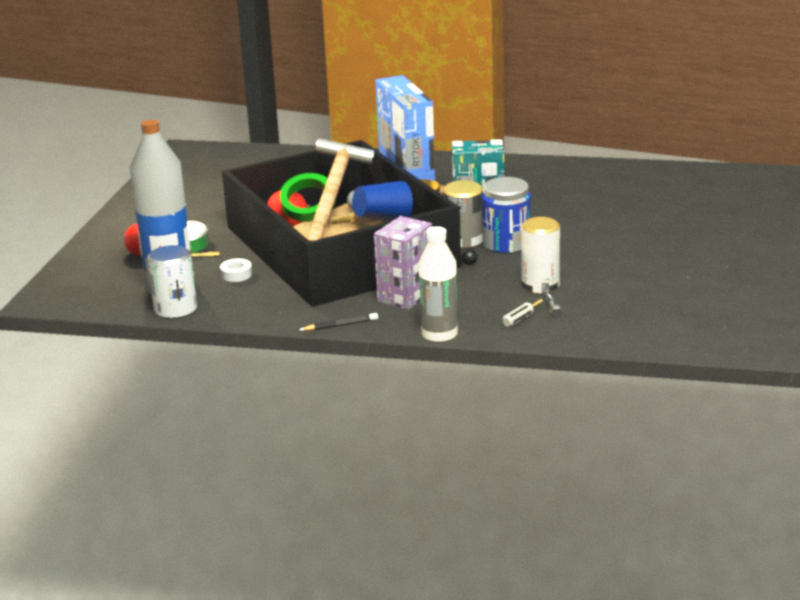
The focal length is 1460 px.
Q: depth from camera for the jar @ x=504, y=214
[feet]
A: around 8.7 ft
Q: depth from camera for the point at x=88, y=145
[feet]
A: around 19.1 ft
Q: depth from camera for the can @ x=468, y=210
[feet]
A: around 8.8 ft
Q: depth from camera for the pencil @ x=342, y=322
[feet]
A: around 8.1 ft
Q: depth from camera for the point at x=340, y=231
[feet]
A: around 8.8 ft
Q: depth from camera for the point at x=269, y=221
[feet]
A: around 8.6 ft
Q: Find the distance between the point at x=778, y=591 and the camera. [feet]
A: around 10.4 ft
